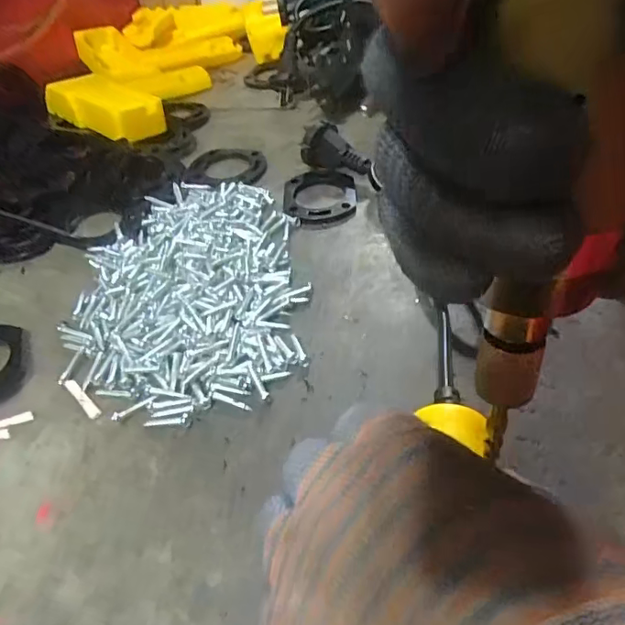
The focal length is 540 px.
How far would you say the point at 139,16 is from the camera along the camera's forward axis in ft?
2.000

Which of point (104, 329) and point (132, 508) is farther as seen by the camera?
point (104, 329)

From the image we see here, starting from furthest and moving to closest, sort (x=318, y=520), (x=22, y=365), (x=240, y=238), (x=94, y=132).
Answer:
(x=94, y=132), (x=240, y=238), (x=22, y=365), (x=318, y=520)

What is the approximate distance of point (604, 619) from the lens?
95 mm

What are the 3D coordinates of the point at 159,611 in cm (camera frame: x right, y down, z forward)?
(-5.5, 10.8, 19.6)

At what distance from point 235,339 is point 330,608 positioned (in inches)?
6.68

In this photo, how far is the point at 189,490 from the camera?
225 millimetres

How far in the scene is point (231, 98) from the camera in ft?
1.639

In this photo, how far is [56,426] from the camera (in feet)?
0.844

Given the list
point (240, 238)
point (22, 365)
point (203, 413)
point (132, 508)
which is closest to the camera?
point (132, 508)

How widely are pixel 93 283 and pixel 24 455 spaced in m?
0.112

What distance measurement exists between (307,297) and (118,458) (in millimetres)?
126

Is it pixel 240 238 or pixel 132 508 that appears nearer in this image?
pixel 132 508

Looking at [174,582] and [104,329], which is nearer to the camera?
[174,582]

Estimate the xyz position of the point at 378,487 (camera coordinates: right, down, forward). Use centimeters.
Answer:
(1.6, 4.1, 12.6)

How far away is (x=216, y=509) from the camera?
21.8 centimetres

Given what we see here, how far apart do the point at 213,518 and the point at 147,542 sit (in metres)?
0.027

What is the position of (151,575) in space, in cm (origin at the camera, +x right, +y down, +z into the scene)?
(-6.1, 10.0, 20.5)

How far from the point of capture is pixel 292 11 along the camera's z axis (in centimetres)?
46.9

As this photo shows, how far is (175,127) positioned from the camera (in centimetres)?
44.6

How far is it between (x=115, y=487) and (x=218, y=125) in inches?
12.78

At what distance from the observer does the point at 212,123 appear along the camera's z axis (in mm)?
458

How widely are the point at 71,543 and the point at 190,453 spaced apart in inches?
2.24
